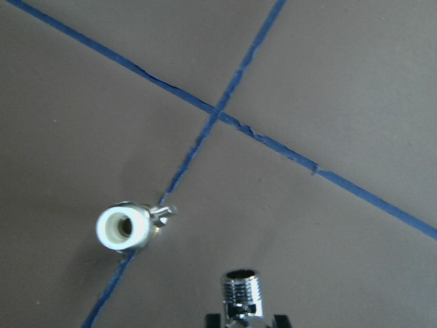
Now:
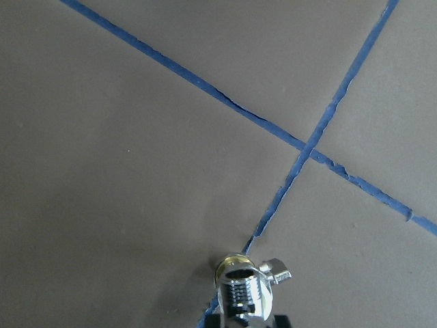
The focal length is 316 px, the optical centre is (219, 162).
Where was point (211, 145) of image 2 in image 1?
[127, 112]
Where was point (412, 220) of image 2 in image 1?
[318, 173]
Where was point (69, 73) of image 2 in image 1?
[5, 57]
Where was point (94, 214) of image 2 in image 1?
[23, 177]
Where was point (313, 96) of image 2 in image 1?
[221, 64]
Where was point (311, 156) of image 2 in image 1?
[219, 118]
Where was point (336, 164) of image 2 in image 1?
[243, 124]
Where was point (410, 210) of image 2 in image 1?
[316, 164]
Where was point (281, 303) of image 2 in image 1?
[191, 253]
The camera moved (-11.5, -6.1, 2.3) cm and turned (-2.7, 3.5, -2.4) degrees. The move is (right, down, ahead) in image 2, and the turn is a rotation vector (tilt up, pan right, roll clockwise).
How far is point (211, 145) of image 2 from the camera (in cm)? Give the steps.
In image 1: (127, 112)
Lens distortion: small
With the camera's turn undone = (127, 112) rotated by (2.7, -3.5, 2.4) degrees = (107, 91)
Disparity in x = 107 - 211 = -104 px
Pixels from centre = 107 - 219 = -112 px
Depth = (focal length * move right - pixels from centre * move ahead) / disparity = (316 * (-11.5) - (-112) * 2.3) / (-104) = (-3634 - (-257.6)) / (-104) = -3376.4 / (-104) = 32.5 cm
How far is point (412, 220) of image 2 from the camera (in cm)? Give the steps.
In image 1: (318, 173)
Lens distortion: small
With the camera's turn undone = (318, 173) rotated by (2.7, -3.5, 2.4) degrees = (297, 162)
Disparity in x = 297 - 412 = -115 px
Pixels from centre = 297 - 219 = 78 px
Depth = (focal length * move right - pixels from centre * move ahead) / disparity = (316 * (-11.5) - 78 * 2.3) / (-115) = (-3634 - 179.4) / (-115) = -3813.4 / (-115) = 33.2 cm
